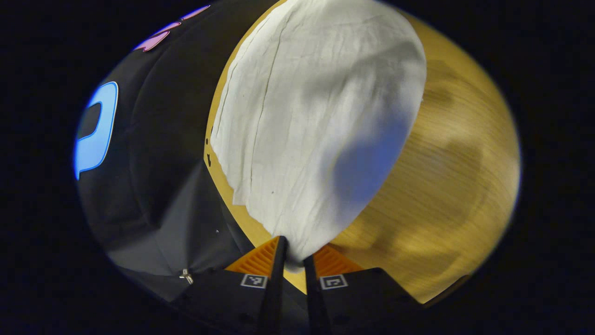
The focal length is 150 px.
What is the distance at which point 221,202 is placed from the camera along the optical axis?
56.2 cm

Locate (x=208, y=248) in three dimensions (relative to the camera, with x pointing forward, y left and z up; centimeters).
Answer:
(44.4, 35.8, -35.8)

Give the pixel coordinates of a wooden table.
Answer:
(455, 186)

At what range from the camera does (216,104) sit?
0.38 meters

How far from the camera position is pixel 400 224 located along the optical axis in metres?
0.08

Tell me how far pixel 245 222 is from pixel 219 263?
1.450 feet

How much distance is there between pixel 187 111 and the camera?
0.36 metres

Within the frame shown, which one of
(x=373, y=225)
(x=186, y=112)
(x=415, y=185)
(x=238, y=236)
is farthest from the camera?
(x=238, y=236)

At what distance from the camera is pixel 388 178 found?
0.09 m

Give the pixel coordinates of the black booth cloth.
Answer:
(157, 177)

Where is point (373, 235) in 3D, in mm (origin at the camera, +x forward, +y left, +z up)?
(95, -60, -58)

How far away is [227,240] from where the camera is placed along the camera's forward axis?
50.4 cm

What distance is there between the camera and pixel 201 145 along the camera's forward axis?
499 millimetres

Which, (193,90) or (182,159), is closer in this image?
(193,90)

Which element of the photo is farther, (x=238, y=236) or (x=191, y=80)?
(x=238, y=236)

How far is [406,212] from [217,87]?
24.19 inches

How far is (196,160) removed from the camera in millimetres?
500

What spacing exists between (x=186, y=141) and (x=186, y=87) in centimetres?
22.3

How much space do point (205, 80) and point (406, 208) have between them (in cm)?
60.7
